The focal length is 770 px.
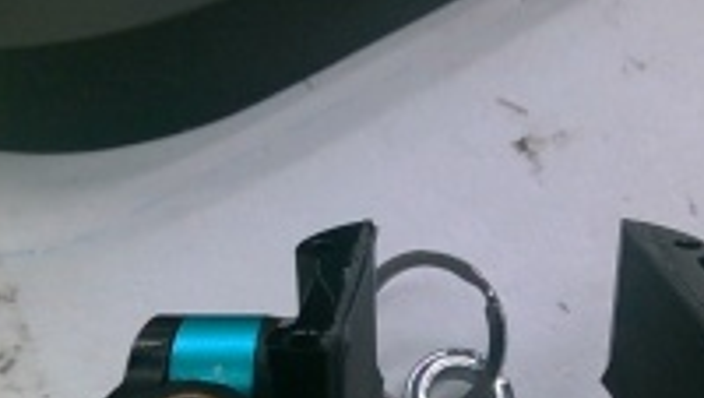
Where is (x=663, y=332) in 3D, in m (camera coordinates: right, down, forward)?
(0.037, 0.016, 0.086)

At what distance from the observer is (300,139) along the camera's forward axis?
0.183m

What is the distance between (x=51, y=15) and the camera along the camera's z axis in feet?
0.744

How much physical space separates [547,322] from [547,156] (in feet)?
0.146

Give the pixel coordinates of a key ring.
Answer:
(434,258)

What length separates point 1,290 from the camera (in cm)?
16.2

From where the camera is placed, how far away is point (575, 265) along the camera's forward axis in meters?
0.150

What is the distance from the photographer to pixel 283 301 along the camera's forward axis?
15.2cm

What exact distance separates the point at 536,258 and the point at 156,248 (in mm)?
79

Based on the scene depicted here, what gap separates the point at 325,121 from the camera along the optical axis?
0.186m

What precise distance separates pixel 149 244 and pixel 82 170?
0.030 metres

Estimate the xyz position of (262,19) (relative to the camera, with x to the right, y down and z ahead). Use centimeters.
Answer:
(-2.0, -4.0, 18.0)

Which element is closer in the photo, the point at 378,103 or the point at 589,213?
the point at 589,213

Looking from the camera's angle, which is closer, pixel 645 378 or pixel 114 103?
pixel 645 378

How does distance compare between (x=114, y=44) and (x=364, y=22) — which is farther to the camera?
(x=364, y=22)

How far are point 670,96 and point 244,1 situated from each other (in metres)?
0.101

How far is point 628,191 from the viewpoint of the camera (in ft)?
0.530

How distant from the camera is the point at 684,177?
16.2 centimetres
